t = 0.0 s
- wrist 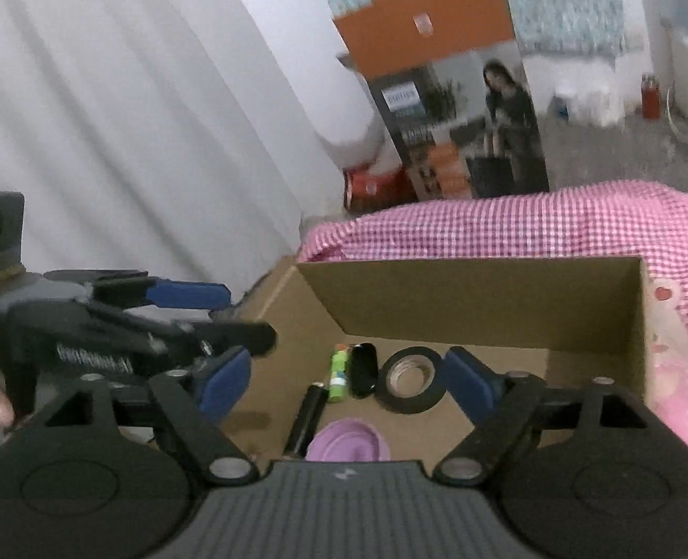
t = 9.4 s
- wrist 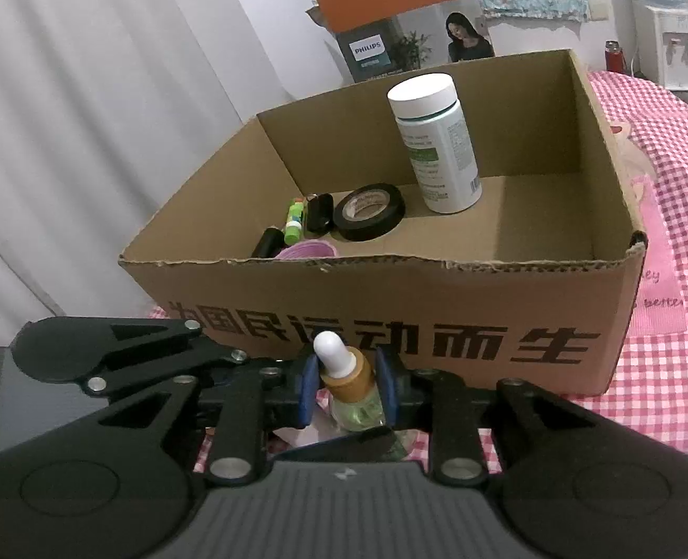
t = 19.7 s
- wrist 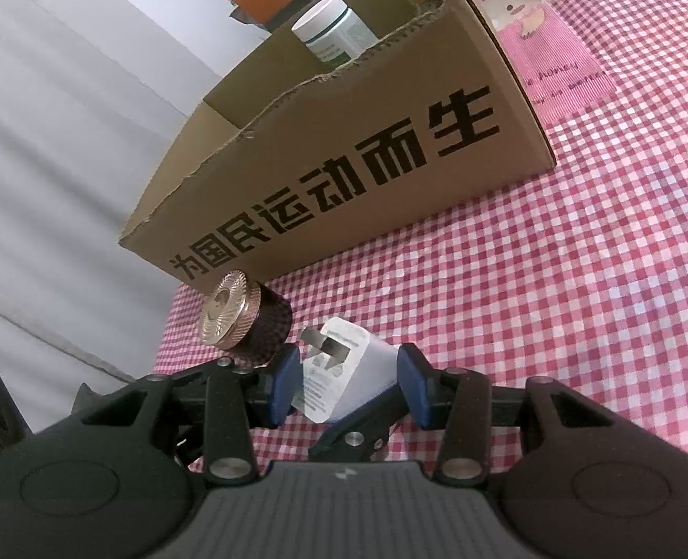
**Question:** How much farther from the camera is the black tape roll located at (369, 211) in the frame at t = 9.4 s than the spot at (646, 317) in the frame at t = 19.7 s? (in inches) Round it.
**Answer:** 9

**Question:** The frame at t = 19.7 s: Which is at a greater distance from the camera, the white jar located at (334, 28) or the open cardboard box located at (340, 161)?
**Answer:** white jar

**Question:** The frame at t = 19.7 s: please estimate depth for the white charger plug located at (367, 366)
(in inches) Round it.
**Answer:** 6

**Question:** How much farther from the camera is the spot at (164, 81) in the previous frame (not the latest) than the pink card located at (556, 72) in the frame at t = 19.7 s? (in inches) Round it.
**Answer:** 40

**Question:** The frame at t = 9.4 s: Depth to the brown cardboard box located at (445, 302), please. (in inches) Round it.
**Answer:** 6

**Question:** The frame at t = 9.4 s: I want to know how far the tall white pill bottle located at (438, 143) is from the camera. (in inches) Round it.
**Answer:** 11

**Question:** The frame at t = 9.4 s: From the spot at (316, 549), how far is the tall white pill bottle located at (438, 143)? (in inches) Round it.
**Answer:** 11

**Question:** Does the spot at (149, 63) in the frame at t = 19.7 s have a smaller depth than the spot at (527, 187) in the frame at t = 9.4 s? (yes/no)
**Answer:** No

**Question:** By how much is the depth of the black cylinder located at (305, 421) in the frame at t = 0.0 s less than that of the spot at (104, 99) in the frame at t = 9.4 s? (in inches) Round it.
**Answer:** 28

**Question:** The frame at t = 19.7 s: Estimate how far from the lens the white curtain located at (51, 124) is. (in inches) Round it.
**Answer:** 42

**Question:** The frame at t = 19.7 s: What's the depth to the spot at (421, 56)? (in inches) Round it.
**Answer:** 6

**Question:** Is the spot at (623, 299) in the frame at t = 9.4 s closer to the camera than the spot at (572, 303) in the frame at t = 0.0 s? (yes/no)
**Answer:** Yes

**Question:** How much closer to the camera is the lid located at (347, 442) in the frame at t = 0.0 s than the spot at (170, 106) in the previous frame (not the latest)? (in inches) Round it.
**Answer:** 38

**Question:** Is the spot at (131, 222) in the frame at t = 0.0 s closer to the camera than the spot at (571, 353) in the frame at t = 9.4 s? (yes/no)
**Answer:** No

